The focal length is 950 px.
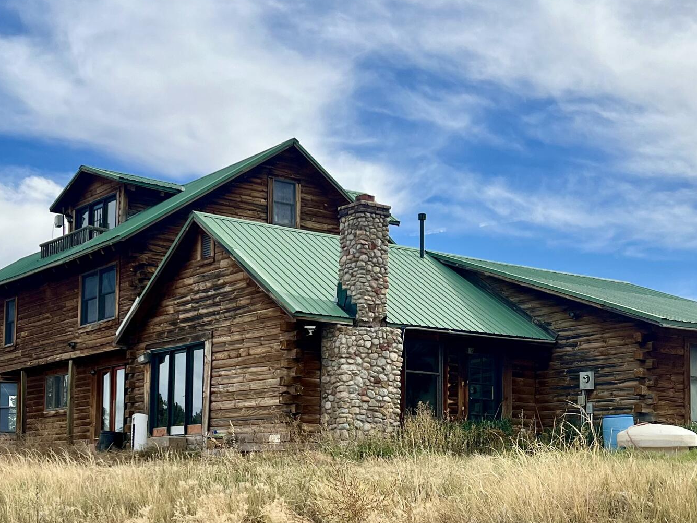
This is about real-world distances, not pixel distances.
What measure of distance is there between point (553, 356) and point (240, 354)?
8224 mm

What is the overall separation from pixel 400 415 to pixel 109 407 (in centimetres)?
1003

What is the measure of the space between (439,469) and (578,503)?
125 inches

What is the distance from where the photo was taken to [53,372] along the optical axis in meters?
30.1

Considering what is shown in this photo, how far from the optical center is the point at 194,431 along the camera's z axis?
22185mm

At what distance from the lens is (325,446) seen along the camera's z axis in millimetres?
17310

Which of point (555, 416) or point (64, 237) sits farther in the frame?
point (64, 237)

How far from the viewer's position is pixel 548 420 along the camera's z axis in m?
23.8

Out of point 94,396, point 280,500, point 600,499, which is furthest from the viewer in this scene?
point 94,396

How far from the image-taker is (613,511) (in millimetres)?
6601

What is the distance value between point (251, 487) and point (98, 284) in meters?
21.2

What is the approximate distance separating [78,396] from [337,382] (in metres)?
11.7

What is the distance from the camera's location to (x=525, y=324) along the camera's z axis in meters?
24.3

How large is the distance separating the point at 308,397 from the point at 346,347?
1395 millimetres

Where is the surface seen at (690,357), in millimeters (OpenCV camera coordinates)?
(8157, 2357, 23402)

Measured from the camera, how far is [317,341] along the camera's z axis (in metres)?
20.5

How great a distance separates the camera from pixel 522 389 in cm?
2395

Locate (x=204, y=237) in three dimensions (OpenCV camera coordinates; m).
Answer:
(-3.47, -0.54, 22.88)

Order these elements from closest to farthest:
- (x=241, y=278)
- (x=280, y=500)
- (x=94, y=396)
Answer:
(x=280, y=500)
(x=241, y=278)
(x=94, y=396)

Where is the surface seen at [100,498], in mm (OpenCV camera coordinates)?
(-2611, 2494, 9683)

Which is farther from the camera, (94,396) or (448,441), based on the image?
(94,396)

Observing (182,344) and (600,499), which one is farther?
(182,344)

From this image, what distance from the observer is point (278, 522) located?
7.27 meters
